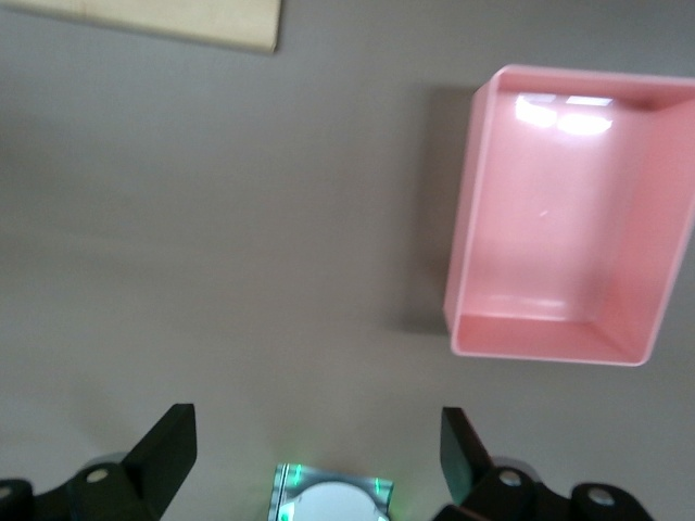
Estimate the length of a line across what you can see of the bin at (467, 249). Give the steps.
Actual size: about 33.2 cm
Opposite edges: (561, 361), (584, 72)
Size in pixels = sqrt((584 - 561)^2 + (361 - 72)^2) = 290 px
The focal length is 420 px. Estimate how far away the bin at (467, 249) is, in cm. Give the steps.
Depth = focal length * actual size / size in pixels = 420 * 33.2 / 290 = 48.1 cm
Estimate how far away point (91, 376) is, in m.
0.642
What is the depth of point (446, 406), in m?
0.648
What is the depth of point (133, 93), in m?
0.513
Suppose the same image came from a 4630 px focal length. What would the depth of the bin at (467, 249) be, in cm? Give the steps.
Depth = focal length * actual size / size in pixels = 4630 * 33.2 / 290 = 530.1 cm
